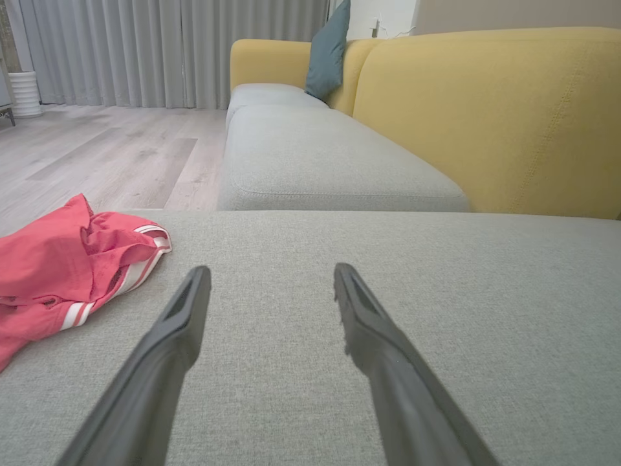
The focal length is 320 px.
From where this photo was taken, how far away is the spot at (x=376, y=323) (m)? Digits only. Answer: 0.080
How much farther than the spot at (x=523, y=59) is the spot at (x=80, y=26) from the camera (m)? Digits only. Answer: 2.204
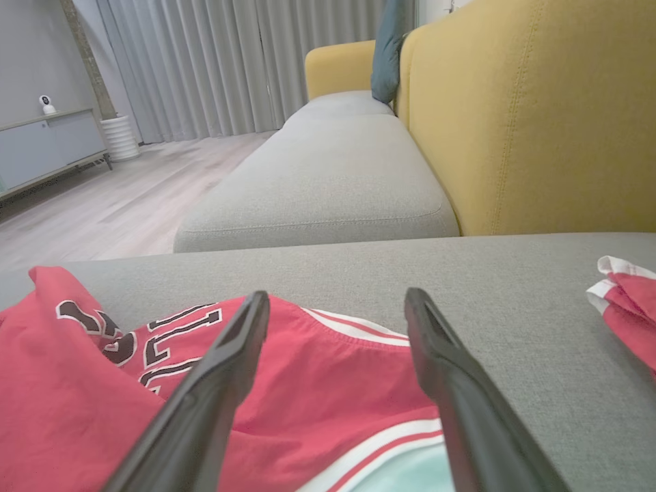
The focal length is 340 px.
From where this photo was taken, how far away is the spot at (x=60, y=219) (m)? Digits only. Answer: 1.932
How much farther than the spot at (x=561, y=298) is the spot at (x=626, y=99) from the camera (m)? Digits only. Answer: 0.135
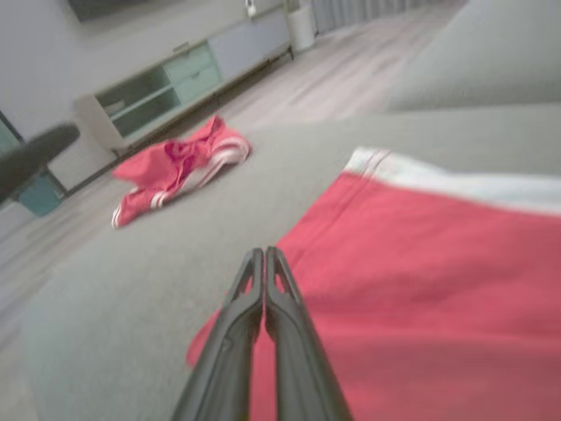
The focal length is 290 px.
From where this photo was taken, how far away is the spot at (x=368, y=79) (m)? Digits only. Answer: 1.768
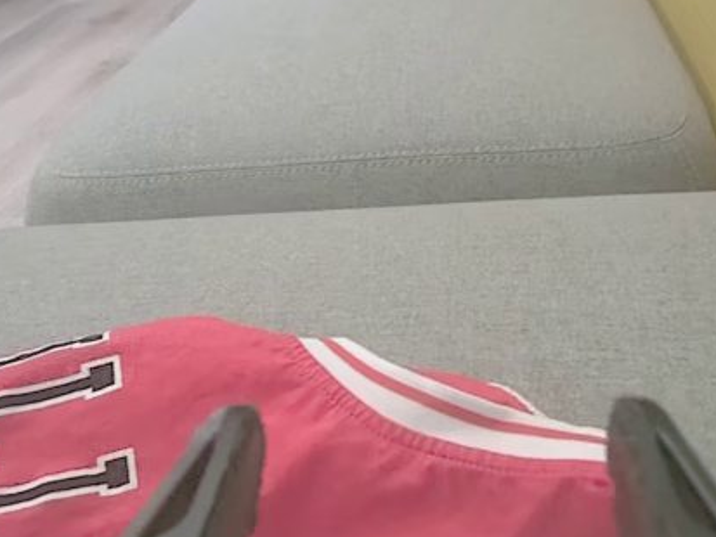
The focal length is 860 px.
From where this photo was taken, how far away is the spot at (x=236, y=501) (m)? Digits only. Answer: 0.098
